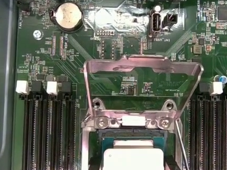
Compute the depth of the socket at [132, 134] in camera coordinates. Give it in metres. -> 0.15m
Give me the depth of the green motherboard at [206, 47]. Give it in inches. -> 6in
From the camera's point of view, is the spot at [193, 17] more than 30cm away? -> no
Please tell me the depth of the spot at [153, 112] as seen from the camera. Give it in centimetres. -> 16cm
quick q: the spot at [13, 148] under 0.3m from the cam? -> yes
